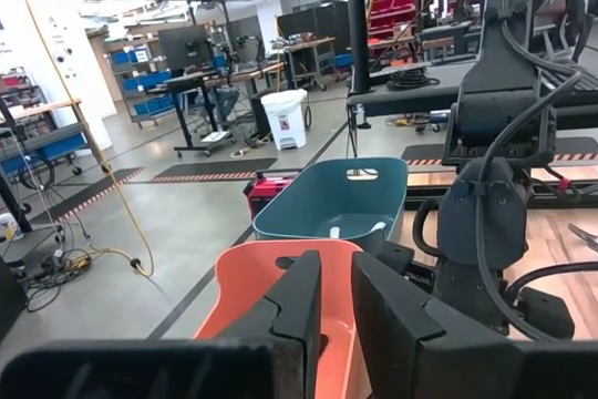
Which vertical edge of the frame is the closest one to the monitor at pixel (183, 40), right or left?
left
To grab the monitor, should the gripper move toward the left or right side of the image?
left
